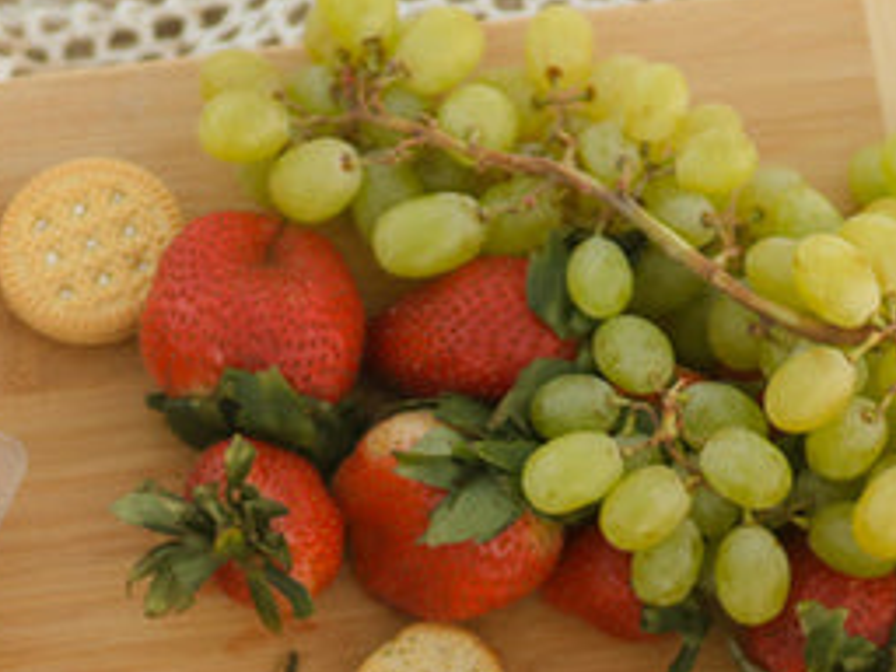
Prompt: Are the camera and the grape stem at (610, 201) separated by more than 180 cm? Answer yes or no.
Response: no

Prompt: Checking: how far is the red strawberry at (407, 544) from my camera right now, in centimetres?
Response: Depth: 79.8 cm.

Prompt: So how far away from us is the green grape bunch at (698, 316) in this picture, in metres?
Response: Roughly 0.800 m from the viewpoint.

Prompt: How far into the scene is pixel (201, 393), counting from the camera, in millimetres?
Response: Maybe 806 mm.

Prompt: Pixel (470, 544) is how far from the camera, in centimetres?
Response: I'd say 79.2 cm.

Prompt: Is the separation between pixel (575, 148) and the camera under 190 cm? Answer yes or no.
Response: yes

